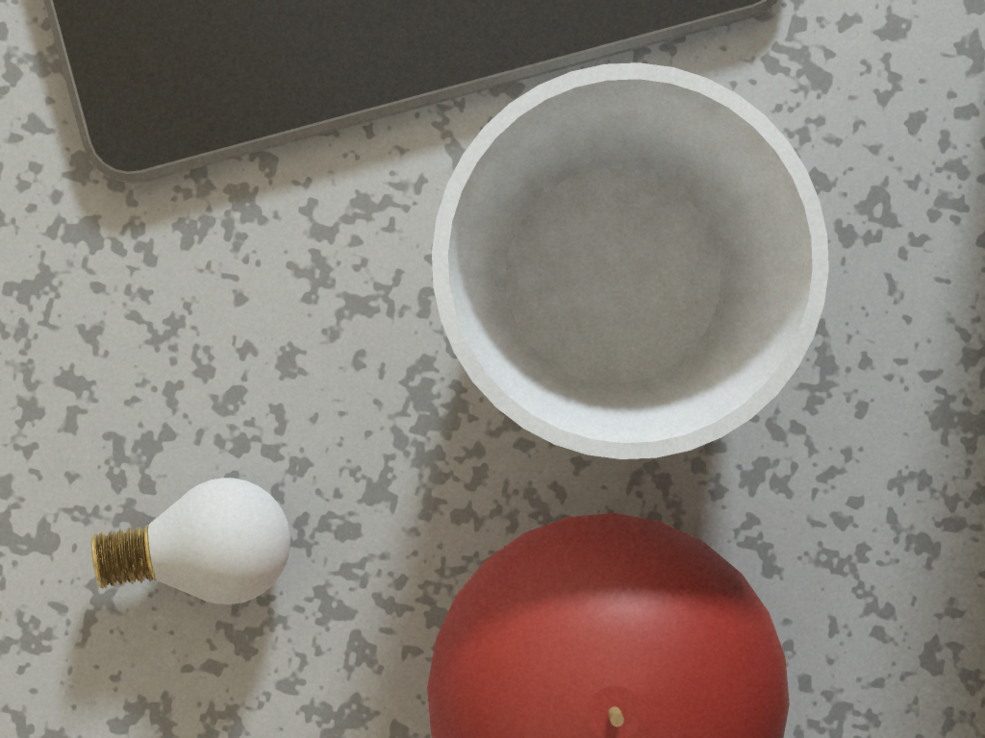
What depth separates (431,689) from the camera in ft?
1.786

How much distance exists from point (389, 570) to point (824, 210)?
0.119 metres

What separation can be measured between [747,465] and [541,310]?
55 millimetres

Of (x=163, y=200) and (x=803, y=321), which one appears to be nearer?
(x=803, y=321)

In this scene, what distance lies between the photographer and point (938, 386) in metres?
0.586

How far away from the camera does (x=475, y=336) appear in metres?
0.522

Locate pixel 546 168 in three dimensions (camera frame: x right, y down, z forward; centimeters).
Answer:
(1.1, -4.1, 56.3)

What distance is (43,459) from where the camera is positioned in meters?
0.586

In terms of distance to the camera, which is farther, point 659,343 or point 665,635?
point 659,343

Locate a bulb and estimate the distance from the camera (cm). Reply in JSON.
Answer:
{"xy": [203, 545], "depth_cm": 56.0}

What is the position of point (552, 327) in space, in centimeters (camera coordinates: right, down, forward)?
(1.3, -0.9, 58.2)

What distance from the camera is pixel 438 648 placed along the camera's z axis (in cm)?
54.5

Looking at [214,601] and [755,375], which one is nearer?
[755,375]

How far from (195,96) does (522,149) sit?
8.2cm

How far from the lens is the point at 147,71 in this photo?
0.578 metres

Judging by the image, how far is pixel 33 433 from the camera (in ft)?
1.922

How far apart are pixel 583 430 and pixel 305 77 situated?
0.110m

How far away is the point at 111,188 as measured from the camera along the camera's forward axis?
58.6 cm
